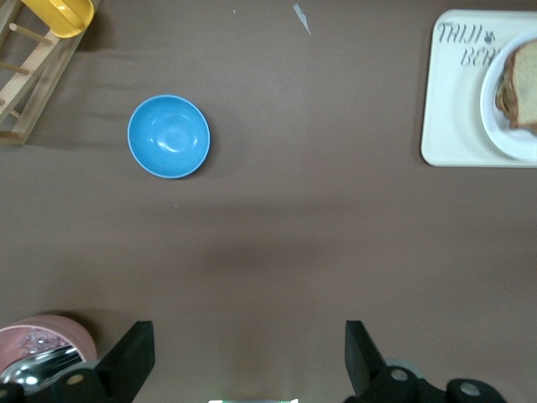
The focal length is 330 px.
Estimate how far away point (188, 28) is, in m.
0.545
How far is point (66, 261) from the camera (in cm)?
62.2
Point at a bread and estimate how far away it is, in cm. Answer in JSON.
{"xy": [524, 84], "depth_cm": 53.4}
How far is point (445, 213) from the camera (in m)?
0.633
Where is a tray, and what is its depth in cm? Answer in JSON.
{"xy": [453, 110], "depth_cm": 59.1}
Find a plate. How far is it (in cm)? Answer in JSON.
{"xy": [495, 117], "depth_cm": 59.7}
